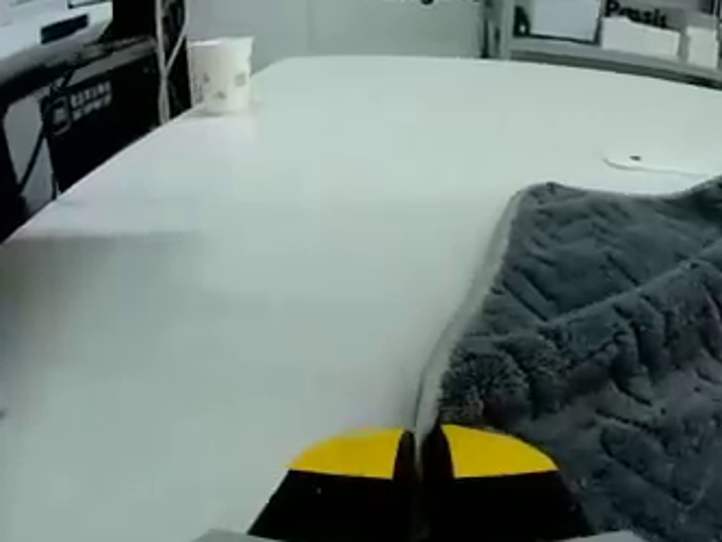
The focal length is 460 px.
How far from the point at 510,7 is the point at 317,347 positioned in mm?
1988

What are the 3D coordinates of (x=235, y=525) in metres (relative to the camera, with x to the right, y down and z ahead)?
(-0.037, 0.073, 0.113)

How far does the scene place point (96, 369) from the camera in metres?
0.163

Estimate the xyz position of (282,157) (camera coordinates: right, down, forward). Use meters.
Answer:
(-0.064, -0.089, 0.355)

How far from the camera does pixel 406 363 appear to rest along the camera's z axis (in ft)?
0.545

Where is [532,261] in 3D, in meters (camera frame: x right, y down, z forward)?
(0.074, -0.003, 0.189)

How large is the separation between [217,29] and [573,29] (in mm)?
1918

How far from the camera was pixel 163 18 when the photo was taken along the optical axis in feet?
6.713

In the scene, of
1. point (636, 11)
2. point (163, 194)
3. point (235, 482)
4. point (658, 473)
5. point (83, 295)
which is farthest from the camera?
point (636, 11)

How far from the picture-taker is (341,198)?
11.31 inches

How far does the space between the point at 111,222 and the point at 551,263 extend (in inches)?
10.40

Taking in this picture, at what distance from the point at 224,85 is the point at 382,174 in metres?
0.265

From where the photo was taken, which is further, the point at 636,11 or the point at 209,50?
the point at 636,11

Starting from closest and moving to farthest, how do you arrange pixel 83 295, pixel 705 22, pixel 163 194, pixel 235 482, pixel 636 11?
pixel 235 482
pixel 83 295
pixel 163 194
pixel 705 22
pixel 636 11

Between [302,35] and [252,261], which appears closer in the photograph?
[252,261]

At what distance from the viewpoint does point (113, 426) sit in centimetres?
14.1

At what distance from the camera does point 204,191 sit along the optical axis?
1.004 ft

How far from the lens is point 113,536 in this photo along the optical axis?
105 mm

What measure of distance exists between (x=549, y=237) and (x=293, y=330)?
126mm

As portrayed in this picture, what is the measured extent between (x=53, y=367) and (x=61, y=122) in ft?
6.689

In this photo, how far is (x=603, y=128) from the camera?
419mm

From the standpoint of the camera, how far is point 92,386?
0.156 metres
